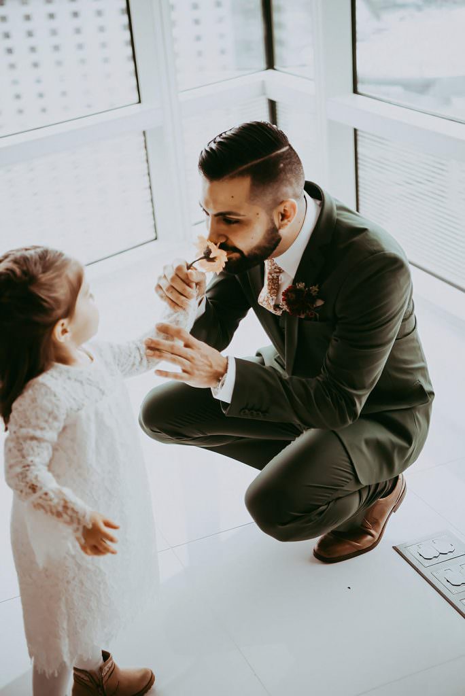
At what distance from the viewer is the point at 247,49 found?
422 centimetres

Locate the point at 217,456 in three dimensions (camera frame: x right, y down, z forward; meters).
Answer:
(-0.05, 0.36, 2.72)

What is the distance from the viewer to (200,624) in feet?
6.68

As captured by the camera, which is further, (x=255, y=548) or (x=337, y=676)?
(x=255, y=548)

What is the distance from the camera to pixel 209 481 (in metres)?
2.59

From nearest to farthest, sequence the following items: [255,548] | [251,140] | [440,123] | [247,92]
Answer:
[251,140] → [255,548] → [440,123] → [247,92]

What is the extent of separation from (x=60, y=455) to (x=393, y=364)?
2.98ft

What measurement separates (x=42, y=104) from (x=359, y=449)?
7.77ft

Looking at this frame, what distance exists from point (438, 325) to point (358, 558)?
1.44 metres

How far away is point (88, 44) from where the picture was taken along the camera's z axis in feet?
12.1

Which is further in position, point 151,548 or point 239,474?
point 239,474

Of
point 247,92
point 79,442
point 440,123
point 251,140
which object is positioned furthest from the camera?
point 247,92

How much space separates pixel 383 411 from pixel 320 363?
8.1 inches

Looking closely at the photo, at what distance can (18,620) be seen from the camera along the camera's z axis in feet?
6.91

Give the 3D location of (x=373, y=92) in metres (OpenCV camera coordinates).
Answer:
(0.63, -1.13, 3.67)

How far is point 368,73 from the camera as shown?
3.65 meters

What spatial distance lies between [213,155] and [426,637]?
1.23 meters

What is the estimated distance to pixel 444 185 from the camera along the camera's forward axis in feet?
11.1

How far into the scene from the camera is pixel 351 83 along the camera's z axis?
3.72 metres

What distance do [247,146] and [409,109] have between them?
5.94 ft

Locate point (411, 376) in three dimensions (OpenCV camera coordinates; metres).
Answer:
(0.46, 0.07, 2.11)

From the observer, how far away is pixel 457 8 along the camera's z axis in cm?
306

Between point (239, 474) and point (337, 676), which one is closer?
point (337, 676)
